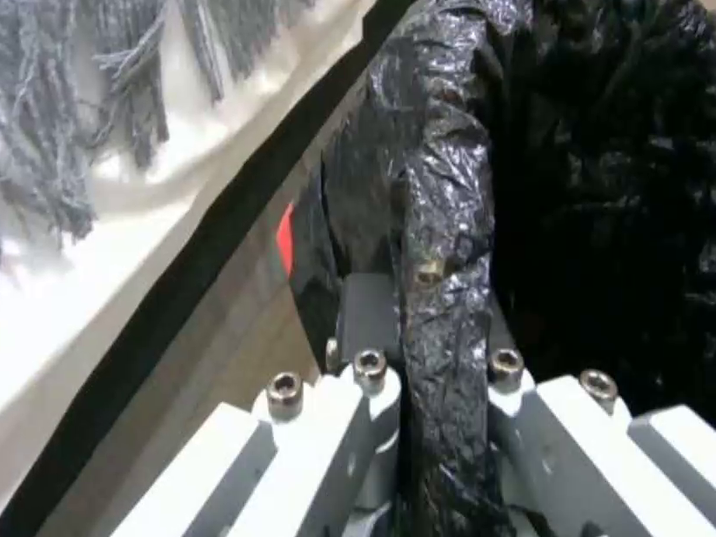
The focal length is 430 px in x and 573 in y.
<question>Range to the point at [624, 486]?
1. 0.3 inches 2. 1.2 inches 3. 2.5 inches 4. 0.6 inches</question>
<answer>3</answer>
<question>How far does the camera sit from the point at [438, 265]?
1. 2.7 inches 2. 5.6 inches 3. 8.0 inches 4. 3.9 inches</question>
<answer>4</answer>
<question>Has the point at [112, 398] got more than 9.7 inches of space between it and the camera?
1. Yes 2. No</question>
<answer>1</answer>
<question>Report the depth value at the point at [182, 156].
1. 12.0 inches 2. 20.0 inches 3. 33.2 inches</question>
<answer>1</answer>
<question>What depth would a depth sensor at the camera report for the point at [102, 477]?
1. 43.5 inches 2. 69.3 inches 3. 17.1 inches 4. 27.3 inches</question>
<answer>3</answer>
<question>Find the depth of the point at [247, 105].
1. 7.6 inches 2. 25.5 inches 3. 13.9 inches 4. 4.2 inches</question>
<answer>3</answer>
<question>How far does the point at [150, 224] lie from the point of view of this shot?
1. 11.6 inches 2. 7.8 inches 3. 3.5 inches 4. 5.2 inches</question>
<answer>1</answer>
